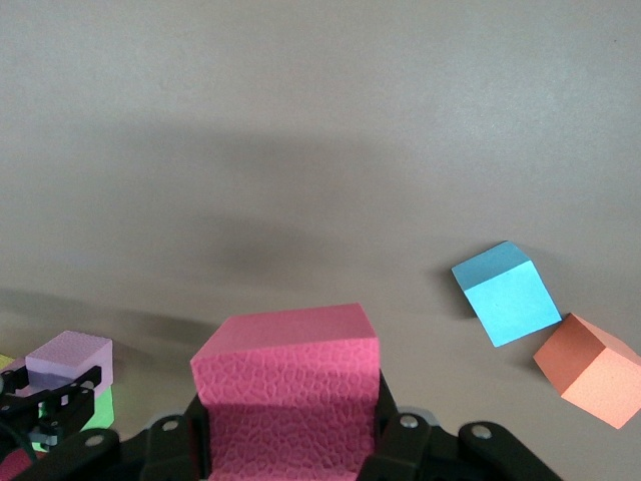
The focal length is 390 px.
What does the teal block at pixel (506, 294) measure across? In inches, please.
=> 2.3
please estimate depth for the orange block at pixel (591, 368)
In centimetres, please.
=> 32.1
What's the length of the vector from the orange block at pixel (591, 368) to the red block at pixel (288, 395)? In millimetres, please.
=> 313
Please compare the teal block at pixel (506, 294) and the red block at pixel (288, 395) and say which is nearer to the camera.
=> red block
